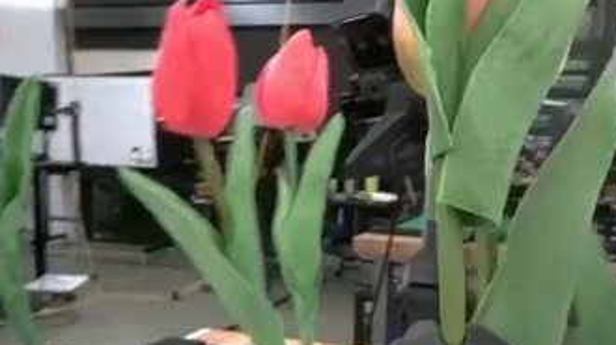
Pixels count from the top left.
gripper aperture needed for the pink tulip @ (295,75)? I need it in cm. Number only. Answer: 3.6
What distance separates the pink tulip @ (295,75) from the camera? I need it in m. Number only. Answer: 0.312
